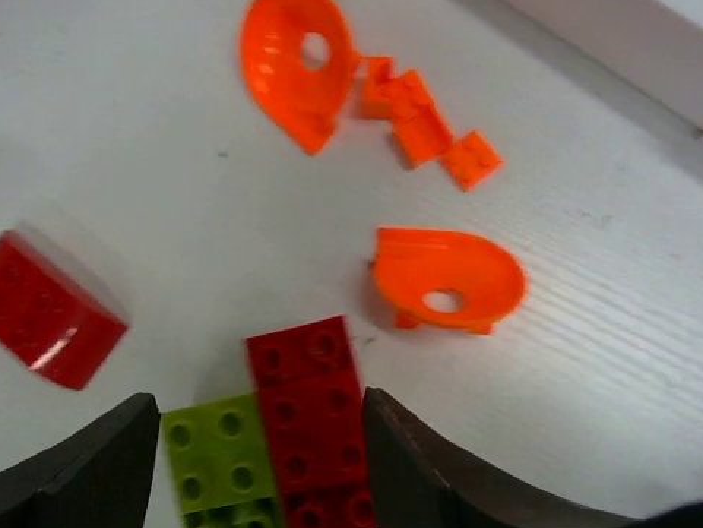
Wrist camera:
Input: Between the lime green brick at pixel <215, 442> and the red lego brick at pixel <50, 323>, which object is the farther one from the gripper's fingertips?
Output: The red lego brick
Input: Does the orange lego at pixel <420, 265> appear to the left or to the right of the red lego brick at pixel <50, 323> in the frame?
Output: Right
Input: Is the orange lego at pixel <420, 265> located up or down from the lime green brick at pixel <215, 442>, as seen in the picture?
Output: Up
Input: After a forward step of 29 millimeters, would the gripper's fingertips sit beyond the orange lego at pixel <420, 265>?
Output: No
